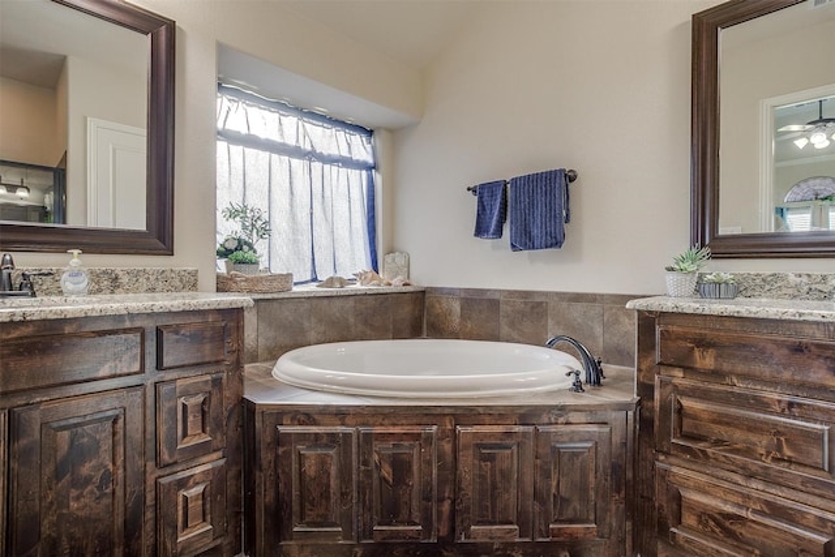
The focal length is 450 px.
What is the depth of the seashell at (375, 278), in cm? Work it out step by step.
Endpoints: (356, 279), (389, 280)
Physical size ≈ 22.5 cm
Size in the image = sqrt((389 - 356)^2 + (280 - 279)^2) = 33 px
Depth = focal length * physical size / size in the image = 450 * 22.5 / 33 = 306.8 cm
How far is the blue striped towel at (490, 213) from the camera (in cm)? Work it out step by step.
Endpoints: (491, 181), (490, 239)
Physical size ≈ 35.2 cm
Size in the image = sqrt((491 - 490)^2 + (239 - 181)^2) = 58 px
Depth = focal length * physical size / size in the image = 450 * 35.2 / 58 = 273.1 cm
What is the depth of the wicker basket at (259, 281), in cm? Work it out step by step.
Endpoints: (216, 282), (293, 283)
Physical size ≈ 38.2 cm
Size in the image = sqrt((293 - 216)^2 + (283 - 282)^2) = 77 px
Depth = focal length * physical size / size in the image = 450 * 38.2 / 77 = 223.2 cm
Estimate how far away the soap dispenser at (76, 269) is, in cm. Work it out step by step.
Endpoints: (73, 249), (75, 296)
Physical size ≈ 16.9 cm
Size in the image = sqrt((75 - 73)^2 + (296 - 249)^2) = 47 px
Depth = focal length * physical size / size in the image = 450 * 16.9 / 47 = 161.8 cm
